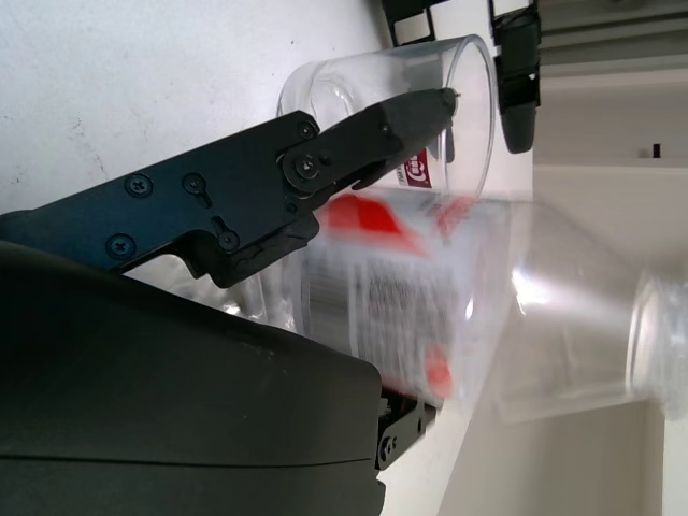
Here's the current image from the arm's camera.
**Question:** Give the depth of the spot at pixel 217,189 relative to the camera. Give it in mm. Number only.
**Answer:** 74

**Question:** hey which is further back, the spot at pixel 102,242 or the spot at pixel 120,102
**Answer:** spot at pixel 120,102

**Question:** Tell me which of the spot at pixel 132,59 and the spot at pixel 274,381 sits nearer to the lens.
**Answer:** spot at pixel 274,381

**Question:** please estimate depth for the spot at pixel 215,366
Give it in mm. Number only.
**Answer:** 61

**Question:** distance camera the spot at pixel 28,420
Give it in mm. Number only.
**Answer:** 44

